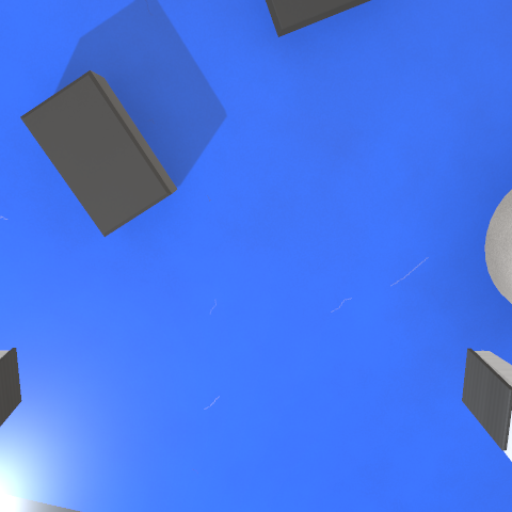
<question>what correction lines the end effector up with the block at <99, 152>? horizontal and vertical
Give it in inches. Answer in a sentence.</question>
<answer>Go 1.9 in left and 1.6 in up.</answer>
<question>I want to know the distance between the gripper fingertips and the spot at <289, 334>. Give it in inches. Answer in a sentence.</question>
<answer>The spot at <289, 334> is 4.5 in away.</answer>
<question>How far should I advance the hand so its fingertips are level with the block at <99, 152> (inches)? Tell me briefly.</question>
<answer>Looks like 3.3 in.</answer>
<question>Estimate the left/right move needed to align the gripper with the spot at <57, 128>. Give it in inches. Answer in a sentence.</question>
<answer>I'd say 2.4 in left.</answer>
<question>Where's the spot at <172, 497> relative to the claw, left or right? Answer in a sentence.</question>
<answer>It's left for the spot at <172, 497>.</answer>
